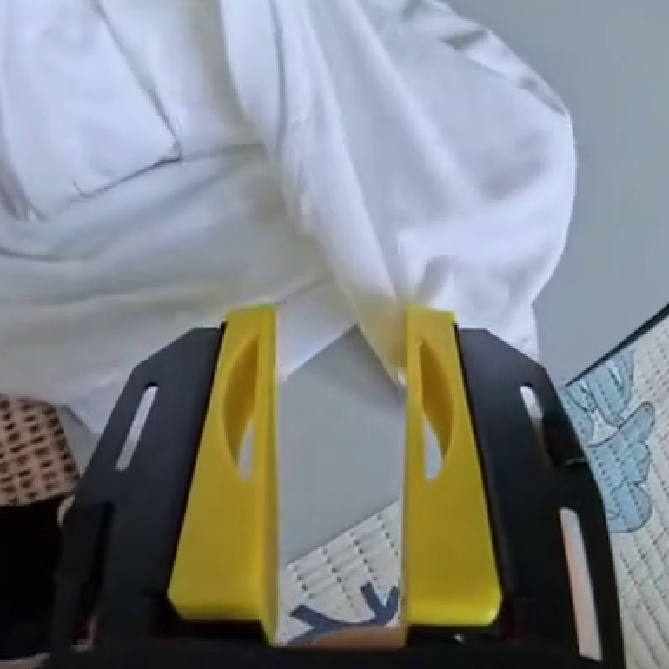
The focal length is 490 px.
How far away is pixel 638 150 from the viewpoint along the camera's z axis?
0.471 meters

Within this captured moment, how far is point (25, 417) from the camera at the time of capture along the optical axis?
24.6 centimetres

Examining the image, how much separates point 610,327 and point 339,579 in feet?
0.985

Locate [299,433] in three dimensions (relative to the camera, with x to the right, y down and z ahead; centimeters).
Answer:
(-2.0, 5.8, 28.5)

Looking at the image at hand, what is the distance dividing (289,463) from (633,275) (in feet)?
1.183

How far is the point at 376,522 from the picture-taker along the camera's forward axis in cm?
29.4

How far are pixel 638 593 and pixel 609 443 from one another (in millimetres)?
141

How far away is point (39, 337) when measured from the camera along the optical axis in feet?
0.816

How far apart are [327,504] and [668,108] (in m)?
0.659

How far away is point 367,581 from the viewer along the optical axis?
0.953ft

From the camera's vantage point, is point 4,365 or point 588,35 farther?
point 588,35

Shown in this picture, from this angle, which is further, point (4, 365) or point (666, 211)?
point (666, 211)

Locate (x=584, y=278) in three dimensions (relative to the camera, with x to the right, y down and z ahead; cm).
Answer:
(21.3, -4.7, 38.4)

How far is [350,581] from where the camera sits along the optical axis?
28.7 centimetres

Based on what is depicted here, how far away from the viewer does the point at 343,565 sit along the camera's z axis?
0.287 m

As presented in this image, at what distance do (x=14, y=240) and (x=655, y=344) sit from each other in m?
0.542

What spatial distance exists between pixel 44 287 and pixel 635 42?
785 mm

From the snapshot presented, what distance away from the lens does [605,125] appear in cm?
45.9

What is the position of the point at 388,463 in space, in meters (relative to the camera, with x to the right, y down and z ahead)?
(0.034, 0.080, 0.299)

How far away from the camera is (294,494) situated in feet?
0.909
